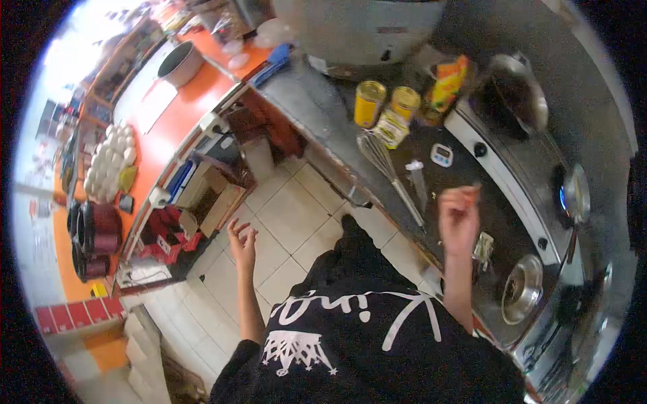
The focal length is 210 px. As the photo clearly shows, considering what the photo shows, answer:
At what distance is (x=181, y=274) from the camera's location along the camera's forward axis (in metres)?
1.43

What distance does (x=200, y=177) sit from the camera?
1.13 meters

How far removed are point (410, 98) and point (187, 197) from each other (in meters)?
1.33

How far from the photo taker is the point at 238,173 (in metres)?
1.20

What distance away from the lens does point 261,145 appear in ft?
4.10

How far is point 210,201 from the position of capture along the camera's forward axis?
1.18m

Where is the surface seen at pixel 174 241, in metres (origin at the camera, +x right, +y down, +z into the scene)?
(-1.095, 0.270, 1.163)

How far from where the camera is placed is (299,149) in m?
1.32

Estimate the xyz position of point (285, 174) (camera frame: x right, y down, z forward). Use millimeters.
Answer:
(-290, -200, 1387)

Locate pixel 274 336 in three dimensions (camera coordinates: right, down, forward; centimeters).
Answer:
(-6.6, 16.5, 20.9)

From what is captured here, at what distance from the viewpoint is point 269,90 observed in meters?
0.68

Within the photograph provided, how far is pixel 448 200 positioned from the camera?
1.018 ft

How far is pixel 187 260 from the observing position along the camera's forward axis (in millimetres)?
1348
